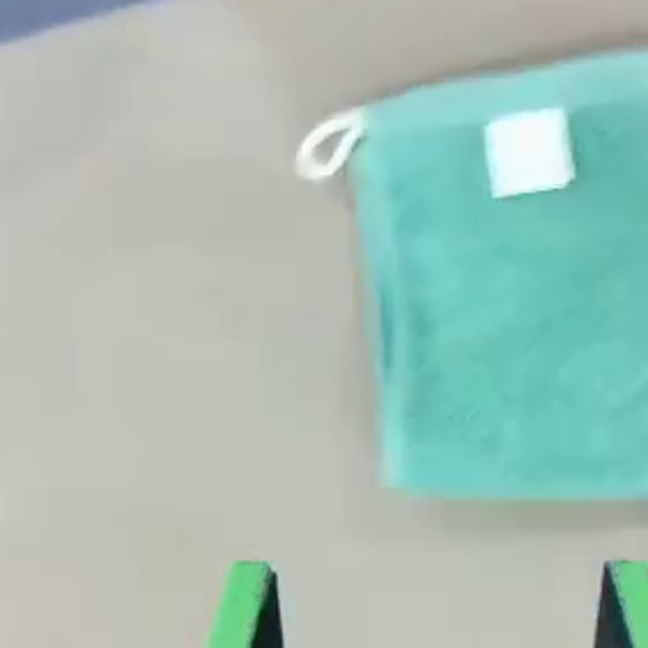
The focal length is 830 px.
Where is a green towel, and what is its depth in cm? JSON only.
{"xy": [573, 332], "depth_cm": 33.3}
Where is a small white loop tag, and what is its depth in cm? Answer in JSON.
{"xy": [348, 125], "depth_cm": 36.3}
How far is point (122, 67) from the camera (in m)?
0.39
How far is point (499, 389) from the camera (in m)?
0.34
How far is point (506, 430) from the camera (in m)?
0.34
